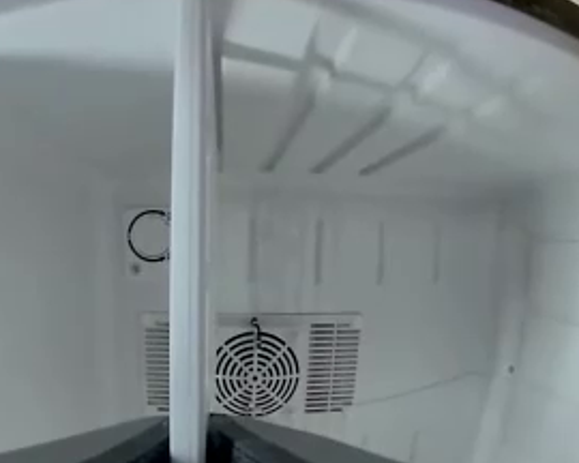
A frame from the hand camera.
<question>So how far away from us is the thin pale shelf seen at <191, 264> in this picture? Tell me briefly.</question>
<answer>Close to 3.4 inches.</answer>
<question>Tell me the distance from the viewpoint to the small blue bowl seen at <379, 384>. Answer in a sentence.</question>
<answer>I can't tell, because I don't see any small blue bowl.</answer>
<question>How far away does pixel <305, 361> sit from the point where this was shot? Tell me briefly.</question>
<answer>Approximately 11.1 inches.</answer>
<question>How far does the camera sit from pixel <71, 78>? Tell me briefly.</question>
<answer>4.4 inches.</answer>
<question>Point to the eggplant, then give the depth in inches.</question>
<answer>I can't tell, because I don't see any eggplant.</answer>
